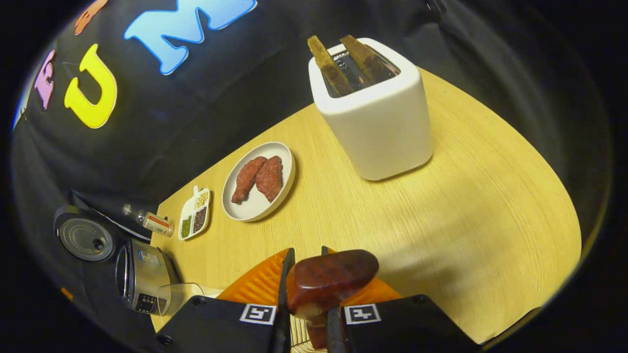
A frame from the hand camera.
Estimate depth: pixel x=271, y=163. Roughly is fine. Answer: 0.42 m
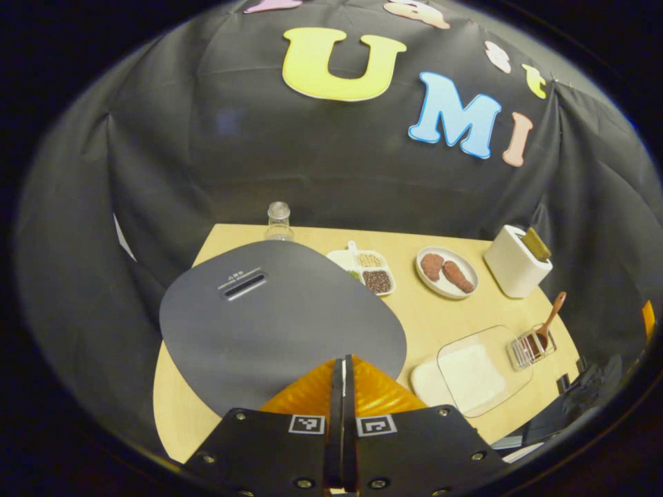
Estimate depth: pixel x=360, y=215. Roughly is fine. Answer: 0.72 m
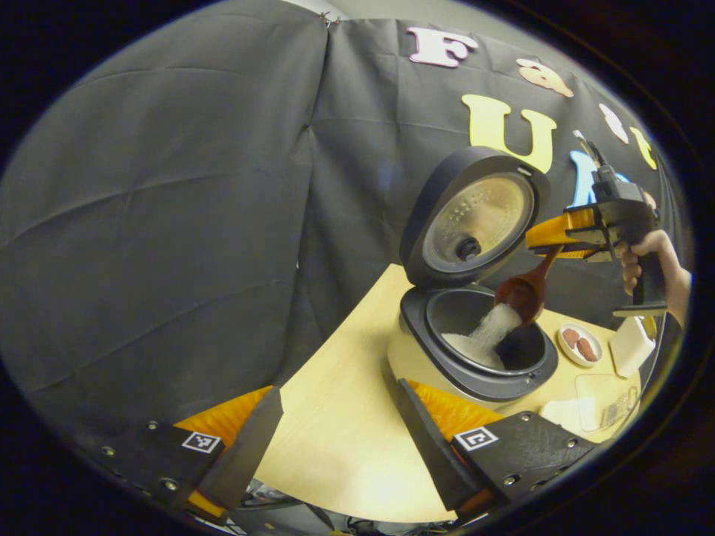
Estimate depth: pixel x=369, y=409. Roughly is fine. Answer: 0.31 m
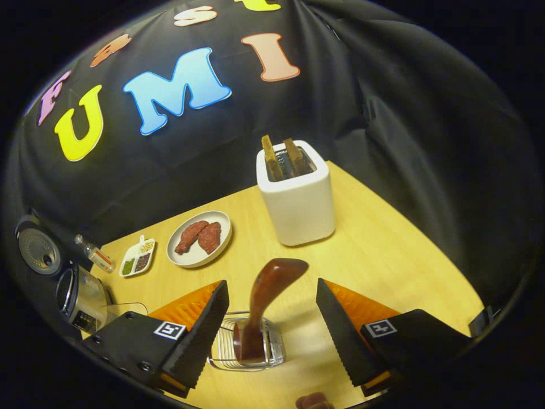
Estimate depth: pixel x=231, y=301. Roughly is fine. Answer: 0.28 m
